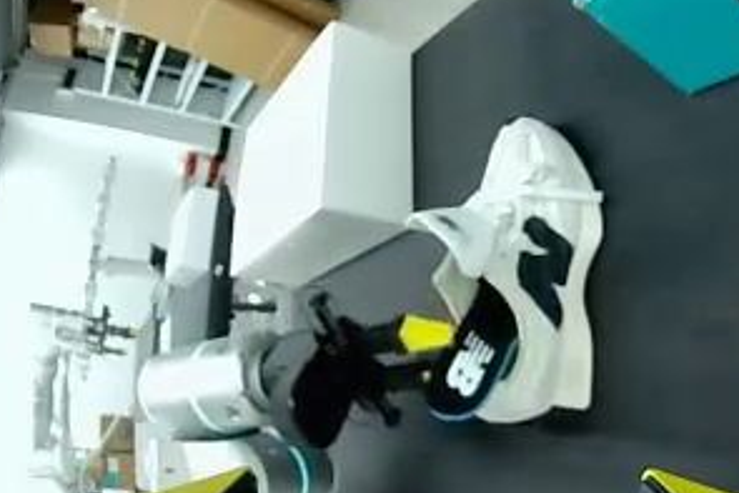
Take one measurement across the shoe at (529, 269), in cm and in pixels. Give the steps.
Actual size ~ 14.2 cm
Opposite edges: (433, 280), (592, 262)
Size in the image = sqrt((592 - 433)**2 + (280 - 262)**2) = 160 px
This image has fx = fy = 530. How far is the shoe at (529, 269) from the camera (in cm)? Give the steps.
Distance = focal length * actual size / size in the image = 530 * 14.2 / 160 = 47.0 cm
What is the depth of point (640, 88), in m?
0.448
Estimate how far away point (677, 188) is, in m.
0.410
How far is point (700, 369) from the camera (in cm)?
37.6
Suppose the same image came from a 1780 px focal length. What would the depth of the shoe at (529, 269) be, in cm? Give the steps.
Distance = focal length * actual size / size in the image = 1780 * 14.2 / 160 = 158.0 cm
